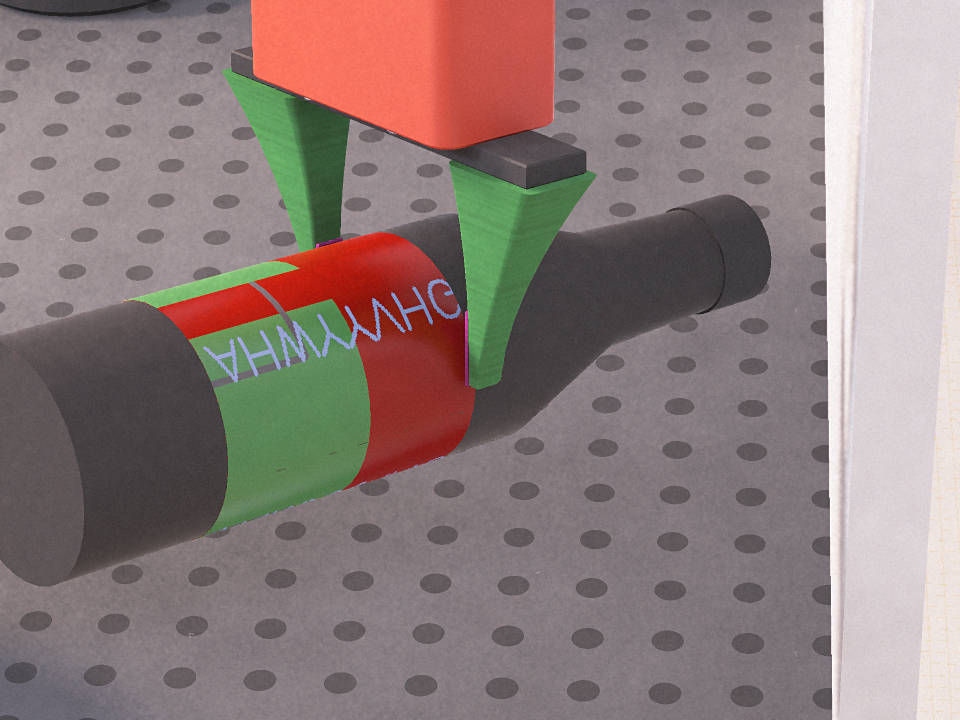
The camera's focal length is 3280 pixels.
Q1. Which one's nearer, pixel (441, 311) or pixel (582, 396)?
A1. pixel (441, 311)

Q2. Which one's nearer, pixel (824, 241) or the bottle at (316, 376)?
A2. bottle at (316, 376)

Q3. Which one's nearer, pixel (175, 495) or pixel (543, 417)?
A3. pixel (175, 495)

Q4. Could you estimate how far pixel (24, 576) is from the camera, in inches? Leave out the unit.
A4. 30.6

